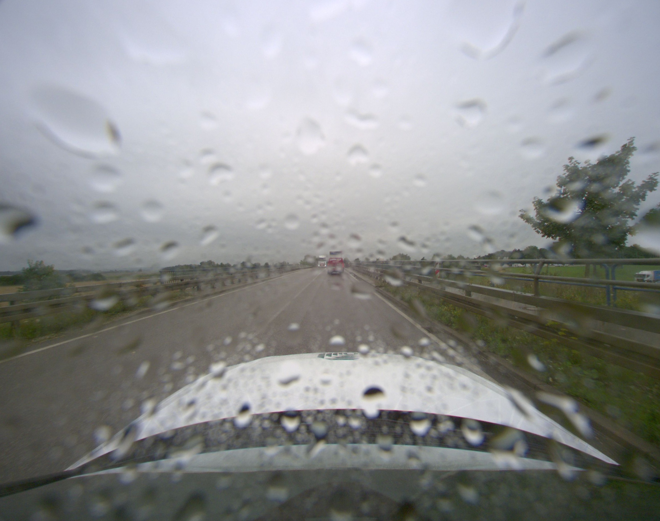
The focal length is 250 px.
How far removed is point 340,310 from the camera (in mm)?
7406

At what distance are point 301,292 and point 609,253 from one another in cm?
1349

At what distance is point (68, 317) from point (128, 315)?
1311 mm

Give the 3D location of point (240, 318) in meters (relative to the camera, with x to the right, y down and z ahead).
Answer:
(-2.52, 1.57, 6.63)

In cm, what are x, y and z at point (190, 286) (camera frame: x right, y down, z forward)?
(-638, 121, 1096)

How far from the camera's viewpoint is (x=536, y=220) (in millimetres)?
12912

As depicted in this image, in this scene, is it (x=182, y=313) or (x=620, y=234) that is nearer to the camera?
(x=182, y=313)

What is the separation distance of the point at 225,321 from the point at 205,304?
125 inches

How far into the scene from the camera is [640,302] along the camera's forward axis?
529 cm

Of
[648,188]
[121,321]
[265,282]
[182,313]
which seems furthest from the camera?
[265,282]

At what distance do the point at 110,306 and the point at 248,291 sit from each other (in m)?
5.92

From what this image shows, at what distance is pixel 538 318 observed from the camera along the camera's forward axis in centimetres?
355

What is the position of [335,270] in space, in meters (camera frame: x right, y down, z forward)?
(0.08, 1.18, 26.53)

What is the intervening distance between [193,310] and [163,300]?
7.70 ft

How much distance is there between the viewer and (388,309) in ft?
24.9

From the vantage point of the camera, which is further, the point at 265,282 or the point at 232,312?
the point at 265,282

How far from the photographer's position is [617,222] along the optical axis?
1067cm

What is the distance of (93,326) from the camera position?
606 cm

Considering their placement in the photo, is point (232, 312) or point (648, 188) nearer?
point (232, 312)

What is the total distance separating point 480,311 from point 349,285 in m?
10.2

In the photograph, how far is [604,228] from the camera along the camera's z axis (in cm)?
1091

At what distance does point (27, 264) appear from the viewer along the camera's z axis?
1146 cm

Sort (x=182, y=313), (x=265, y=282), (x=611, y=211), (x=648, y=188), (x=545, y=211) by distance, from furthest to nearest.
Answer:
1. (x=265, y=282)
2. (x=545, y=211)
3. (x=611, y=211)
4. (x=648, y=188)
5. (x=182, y=313)
